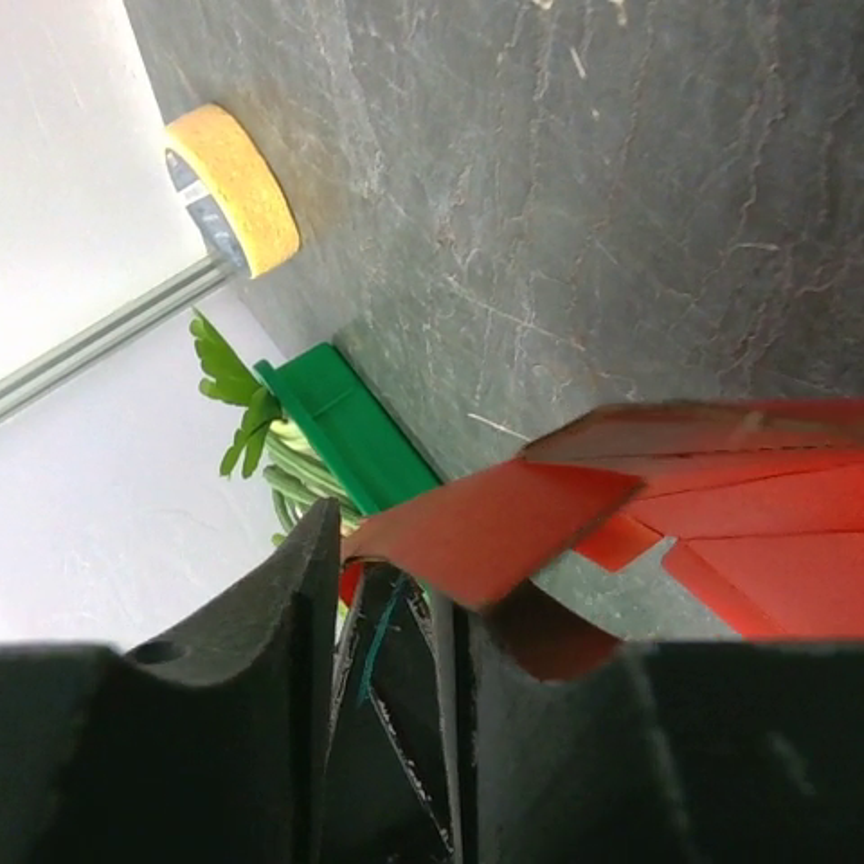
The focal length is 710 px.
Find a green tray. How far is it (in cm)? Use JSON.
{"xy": [350, 431], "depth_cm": 52.6}
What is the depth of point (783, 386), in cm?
18.3
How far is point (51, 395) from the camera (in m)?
0.796
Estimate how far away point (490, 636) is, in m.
0.081
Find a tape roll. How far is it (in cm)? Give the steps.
Location: (225, 184)
Opposite edges: (189, 114), (270, 269)
Size in pixels = √((270 - 189)² + (269 - 114)²) = 175 px
Physical size ≈ 10.3 cm
Distance from the camera = focal length · physical size / size in pixels = 710 · 10.3 / 175 = 41.8 cm
